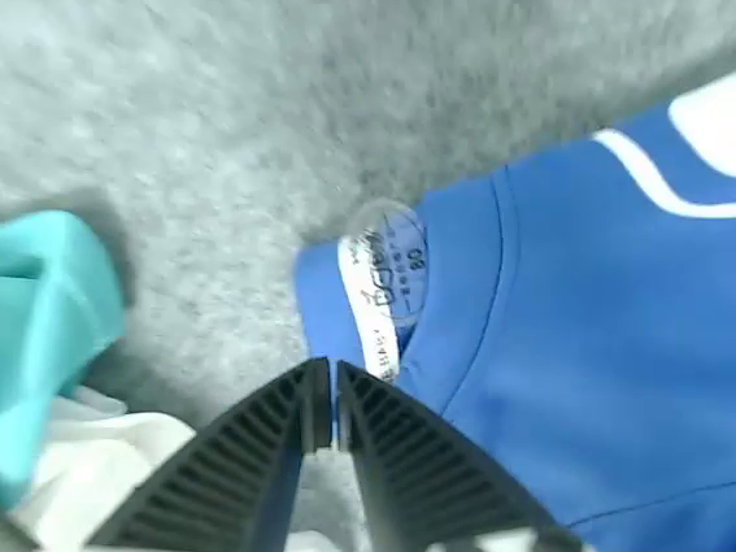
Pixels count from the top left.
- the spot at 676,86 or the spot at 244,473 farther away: the spot at 676,86
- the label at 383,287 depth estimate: 17.7cm
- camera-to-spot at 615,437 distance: 18.6cm
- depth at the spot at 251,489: 9.1cm
